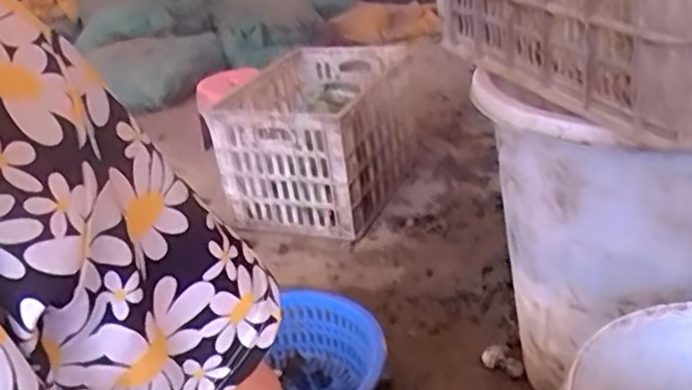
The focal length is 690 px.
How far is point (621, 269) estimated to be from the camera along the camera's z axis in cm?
85.0

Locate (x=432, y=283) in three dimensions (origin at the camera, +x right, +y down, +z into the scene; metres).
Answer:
(0.180, 0.184, 1.443)

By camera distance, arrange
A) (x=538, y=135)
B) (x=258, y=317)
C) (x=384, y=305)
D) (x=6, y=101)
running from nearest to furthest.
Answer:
(x=6, y=101) < (x=258, y=317) < (x=538, y=135) < (x=384, y=305)

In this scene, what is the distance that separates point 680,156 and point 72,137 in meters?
0.653

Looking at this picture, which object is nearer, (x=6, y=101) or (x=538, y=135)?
(x=6, y=101)

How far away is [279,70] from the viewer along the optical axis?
1963 mm

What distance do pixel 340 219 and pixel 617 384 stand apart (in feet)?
3.050

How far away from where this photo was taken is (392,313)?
1.364m

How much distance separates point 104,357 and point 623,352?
62.9cm

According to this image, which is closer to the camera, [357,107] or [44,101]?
[44,101]

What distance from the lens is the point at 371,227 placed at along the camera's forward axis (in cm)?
171.5

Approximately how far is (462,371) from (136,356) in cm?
99.7

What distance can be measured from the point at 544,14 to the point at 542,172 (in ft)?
0.605

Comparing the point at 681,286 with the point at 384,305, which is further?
the point at 384,305

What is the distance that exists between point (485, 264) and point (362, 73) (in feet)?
2.531

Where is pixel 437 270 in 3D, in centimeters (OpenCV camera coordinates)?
(19.5, 16.2, 148.3)

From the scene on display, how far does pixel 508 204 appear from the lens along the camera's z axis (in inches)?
37.14

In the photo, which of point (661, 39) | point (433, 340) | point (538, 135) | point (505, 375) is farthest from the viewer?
point (433, 340)

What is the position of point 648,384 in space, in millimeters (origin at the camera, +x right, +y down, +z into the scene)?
(330, 206, 755)

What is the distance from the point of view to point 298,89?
2.089 m

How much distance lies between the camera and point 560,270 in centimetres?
90.3

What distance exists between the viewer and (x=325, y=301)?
120.9cm

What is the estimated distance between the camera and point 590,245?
2.793 feet
